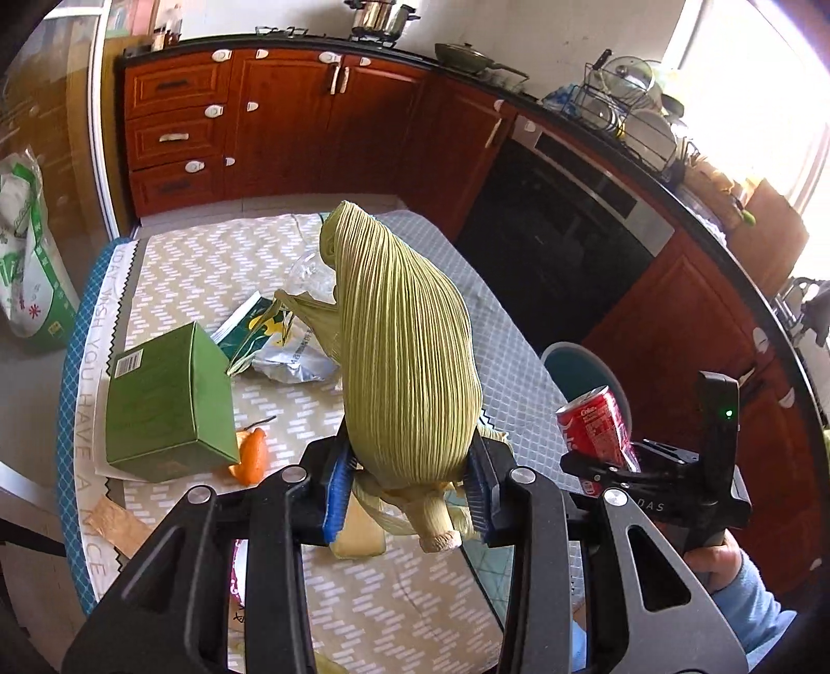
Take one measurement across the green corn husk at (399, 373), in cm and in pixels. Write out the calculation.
Physical size ≈ 4.3 cm
Edge pixels: (342, 397), (472, 344)
Size in pixels = sqrt((472 - 342)^2 + (397 - 344)^2) = 140 px
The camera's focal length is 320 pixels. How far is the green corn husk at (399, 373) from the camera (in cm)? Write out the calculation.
Distance = focal length * physical size / size in pixels = 320 * 4.3 / 140 = 9.8 cm
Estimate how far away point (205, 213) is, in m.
1.058
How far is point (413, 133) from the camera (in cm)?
119.2
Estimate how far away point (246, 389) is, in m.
0.269
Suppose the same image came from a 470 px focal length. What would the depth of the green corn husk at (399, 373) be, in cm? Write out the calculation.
Distance = focal length * physical size / size in pixels = 470 * 4.3 / 140 = 14.4 cm
